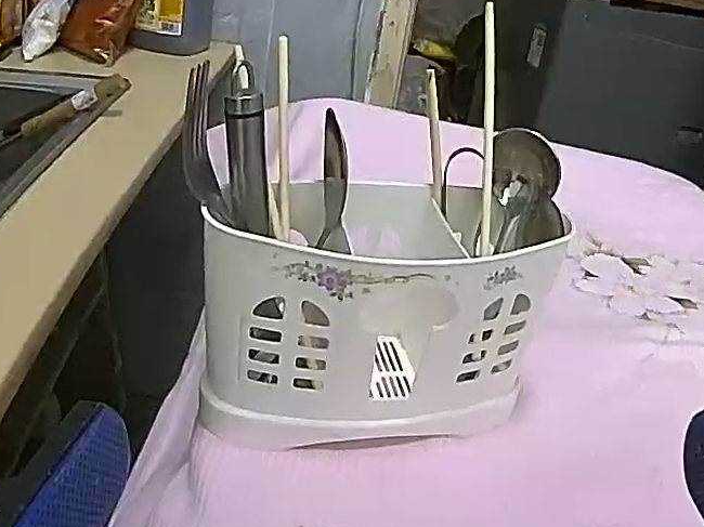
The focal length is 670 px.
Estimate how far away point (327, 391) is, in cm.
32.8
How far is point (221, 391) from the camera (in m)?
0.332
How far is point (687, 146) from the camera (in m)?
1.526
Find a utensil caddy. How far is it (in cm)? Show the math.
Location: (395, 338)
Edge pixels: (205, 315), (534, 317)
Apparent size = √((534 − 205)² + (317 − 315)²) = 329 px
Real size ≈ 17.0 cm
Depth = focal length × real size / apparent size = 670 × 17.0 / 329 = 34.6 cm
